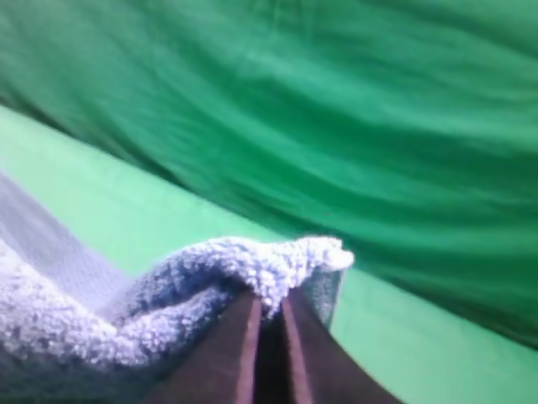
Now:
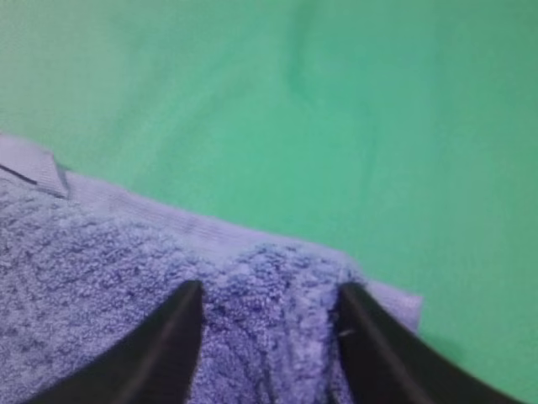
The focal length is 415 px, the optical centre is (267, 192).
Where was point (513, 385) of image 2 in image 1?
out of view
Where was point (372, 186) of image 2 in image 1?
out of view
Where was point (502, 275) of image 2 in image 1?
out of view
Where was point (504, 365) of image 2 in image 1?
out of view
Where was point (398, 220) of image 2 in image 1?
out of view
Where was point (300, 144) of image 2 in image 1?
out of view
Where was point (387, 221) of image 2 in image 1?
out of view
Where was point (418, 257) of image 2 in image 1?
out of view
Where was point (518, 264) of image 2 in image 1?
out of view
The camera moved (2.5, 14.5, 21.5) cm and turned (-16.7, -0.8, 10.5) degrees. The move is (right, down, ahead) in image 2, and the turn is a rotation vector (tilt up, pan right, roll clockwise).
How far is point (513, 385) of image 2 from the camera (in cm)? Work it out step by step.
Same point in image 1: out of view, so can't triangulate
Depth by eye ≈ 16.6 cm
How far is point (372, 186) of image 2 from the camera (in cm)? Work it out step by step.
Same point in image 1: out of view, so can't triangulate
Depth by eye ≈ 19.8 cm
